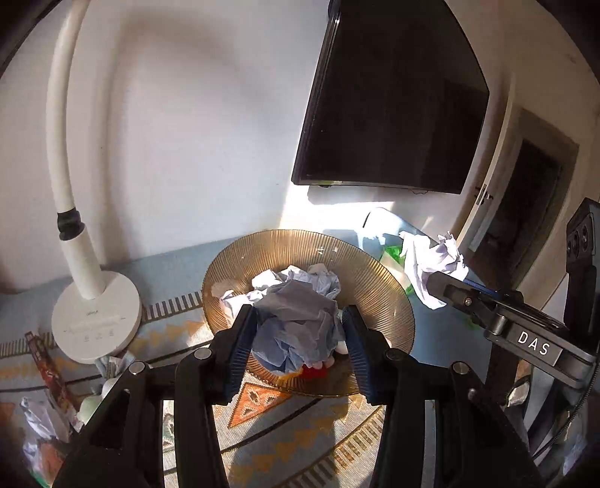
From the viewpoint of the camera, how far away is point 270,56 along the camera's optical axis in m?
0.26

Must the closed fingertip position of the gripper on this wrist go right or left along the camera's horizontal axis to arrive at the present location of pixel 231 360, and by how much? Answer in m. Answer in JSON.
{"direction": "left", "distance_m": 0.024}

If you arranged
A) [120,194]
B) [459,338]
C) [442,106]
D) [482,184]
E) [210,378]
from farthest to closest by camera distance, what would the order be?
1. [482,184]
2. [442,106]
3. [459,338]
4. [120,194]
5. [210,378]

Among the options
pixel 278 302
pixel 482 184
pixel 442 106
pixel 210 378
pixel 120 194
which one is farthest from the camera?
pixel 482 184

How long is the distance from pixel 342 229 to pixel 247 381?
44.6 centimetres

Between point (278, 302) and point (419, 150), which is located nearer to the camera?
point (278, 302)

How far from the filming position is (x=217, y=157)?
31.8 cm

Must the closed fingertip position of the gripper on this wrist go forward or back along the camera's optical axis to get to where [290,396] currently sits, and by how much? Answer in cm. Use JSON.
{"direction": "forward", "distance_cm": 8.8}

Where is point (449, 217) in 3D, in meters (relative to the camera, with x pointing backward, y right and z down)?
(-1.392, 1.097, -0.236)

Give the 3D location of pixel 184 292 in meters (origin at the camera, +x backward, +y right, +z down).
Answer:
(-0.302, -0.164, 0.061)

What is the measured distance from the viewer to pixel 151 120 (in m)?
0.22

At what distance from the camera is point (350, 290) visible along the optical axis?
1.179ft

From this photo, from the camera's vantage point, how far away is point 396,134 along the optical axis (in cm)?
36.2

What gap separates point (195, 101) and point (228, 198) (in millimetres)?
174

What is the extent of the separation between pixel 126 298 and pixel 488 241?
4534mm

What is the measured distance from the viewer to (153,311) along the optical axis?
0.854ft

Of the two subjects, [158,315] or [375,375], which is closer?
[375,375]

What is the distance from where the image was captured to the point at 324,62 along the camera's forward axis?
0.718 feet

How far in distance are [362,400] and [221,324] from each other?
0.611 feet

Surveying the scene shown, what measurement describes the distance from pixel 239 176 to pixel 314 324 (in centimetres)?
31.6

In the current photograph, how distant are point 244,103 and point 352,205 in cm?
39.6

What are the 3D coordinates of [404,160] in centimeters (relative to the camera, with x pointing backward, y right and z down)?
(-42.3, 22.6, -19.1)

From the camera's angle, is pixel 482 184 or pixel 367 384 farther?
pixel 482 184

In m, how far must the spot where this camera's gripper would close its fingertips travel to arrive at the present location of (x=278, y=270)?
0.24

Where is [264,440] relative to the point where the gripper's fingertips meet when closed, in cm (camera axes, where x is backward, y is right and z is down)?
(-3.8, -3.3, 15.3)

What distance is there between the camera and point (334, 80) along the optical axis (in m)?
0.24

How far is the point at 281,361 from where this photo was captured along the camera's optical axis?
0.10 meters
